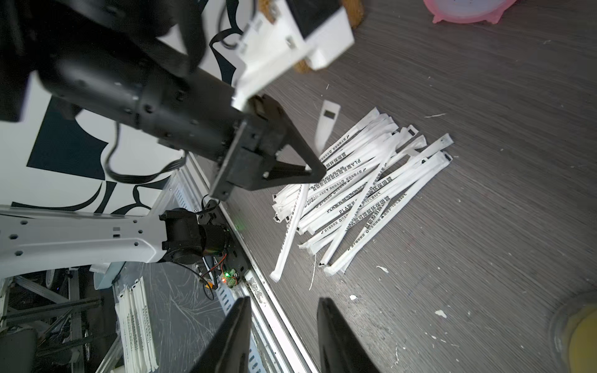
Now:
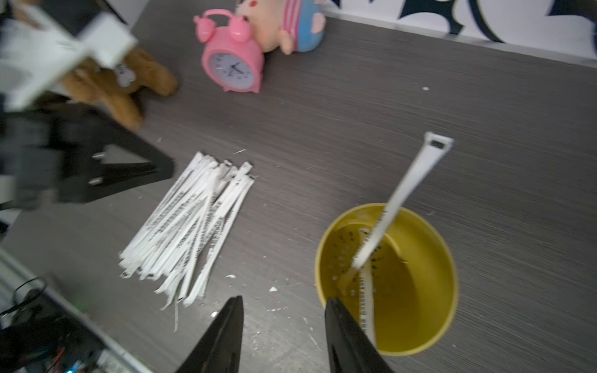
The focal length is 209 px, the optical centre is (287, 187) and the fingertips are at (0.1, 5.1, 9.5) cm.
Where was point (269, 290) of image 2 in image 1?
[435, 311]
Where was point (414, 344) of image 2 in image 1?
out of view
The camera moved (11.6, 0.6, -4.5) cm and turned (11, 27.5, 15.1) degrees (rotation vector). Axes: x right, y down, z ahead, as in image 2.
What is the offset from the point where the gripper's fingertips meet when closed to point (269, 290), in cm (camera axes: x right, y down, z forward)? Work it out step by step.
In image 1: (435, 311)
Lens distortion: small
With the camera's turn undone = (435, 311) rotated by (-11, -27.5, -15.1) degrees = (351, 308)
Disparity in x = 351 - 269 = 82 px
Pixels from centre = 351 - 287 = 64 px
Depth = (focal length · move right - pixels from centre · move ahead) / disparity = (209 · 11.6 - 64 · (-4.5)) / 82 = (2424.4 - (-288)) / 82 = 2712.4 / 82 = 33.1 cm
Right of the camera ≈ -2.8 cm
Down from the camera ≈ 15.0 cm
Offset = (right, down, depth) - fingertips = (-2.8, 15.0, 33.1) - (0.1, 5.1, 9.5) = (-2.9, 9.9, 23.6) cm
If I closed now, would that point be between the fingertips? no
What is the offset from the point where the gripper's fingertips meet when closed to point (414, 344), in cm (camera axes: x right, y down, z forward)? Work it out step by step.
In image 1: out of view, so can't triangulate
Depth by eye ≈ 17.7 cm
Right of the camera ≈ 10.9 cm
Down from the camera ≈ 12.4 cm
Offset = (right, down, depth) - fingertips = (10.9, 12.4, 17.7) - (0.1, 5.1, 9.5) = (10.8, 7.3, 8.2) cm
If I closed now, would that point be between the fingertips? no
